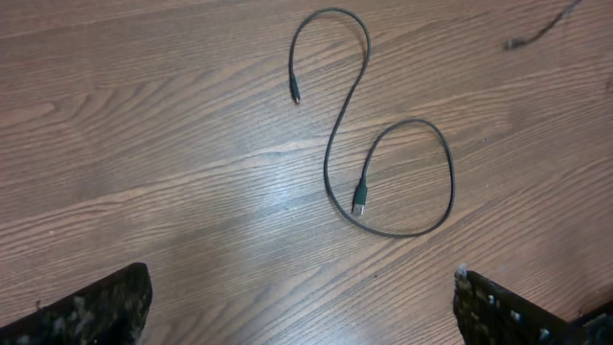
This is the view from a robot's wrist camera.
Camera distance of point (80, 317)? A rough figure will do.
Approximately 7 centimetres.
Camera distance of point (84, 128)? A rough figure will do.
Approximately 36 centimetres.
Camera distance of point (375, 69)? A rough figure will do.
Approximately 45 centimetres.
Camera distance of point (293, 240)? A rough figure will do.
Approximately 39 centimetres.
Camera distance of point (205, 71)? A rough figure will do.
Approximately 40 centimetres.
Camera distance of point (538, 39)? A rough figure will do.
Approximately 51 centimetres.
